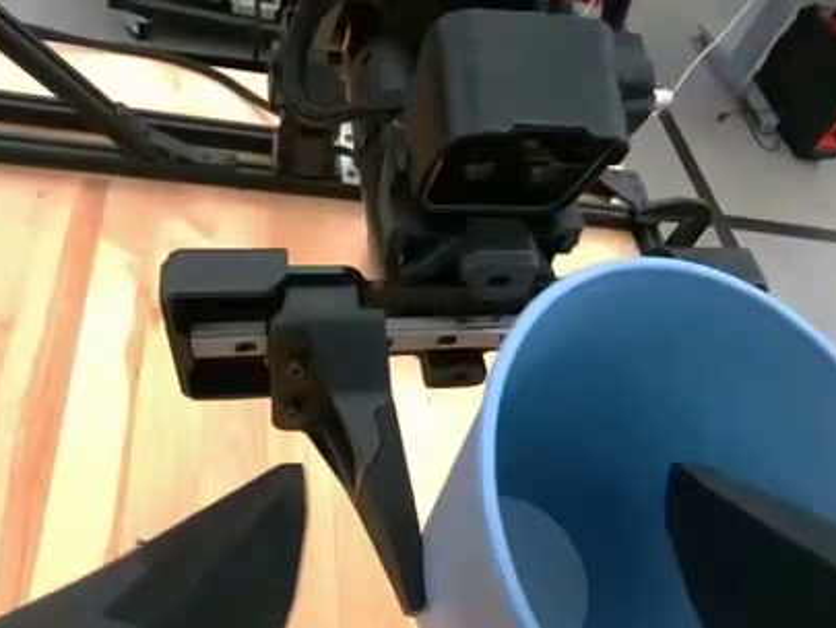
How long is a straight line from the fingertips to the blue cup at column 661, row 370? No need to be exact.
5 cm
